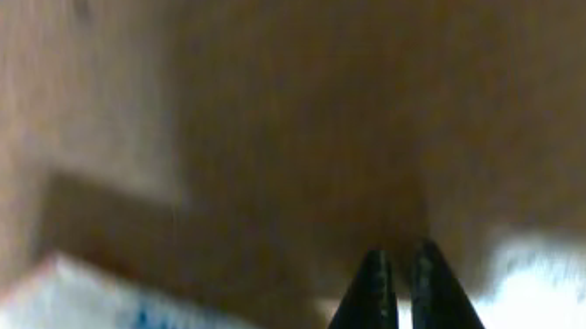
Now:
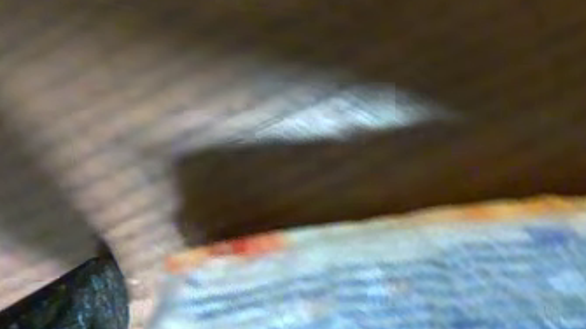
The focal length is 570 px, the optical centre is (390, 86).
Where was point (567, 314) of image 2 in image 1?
out of view
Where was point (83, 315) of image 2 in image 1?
on the gripper
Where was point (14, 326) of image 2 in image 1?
on the gripper
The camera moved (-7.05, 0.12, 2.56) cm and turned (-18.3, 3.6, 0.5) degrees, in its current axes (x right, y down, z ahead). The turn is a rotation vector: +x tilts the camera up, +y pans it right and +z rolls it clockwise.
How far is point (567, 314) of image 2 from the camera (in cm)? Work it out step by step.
Match in image 1: out of view, so can't triangulate
Estimated depth ≈ 7.1 cm
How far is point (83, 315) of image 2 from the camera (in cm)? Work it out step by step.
Match in image 1: it moves with the camera, so can't triangulate
Estimated depth ≈ 8.0 cm
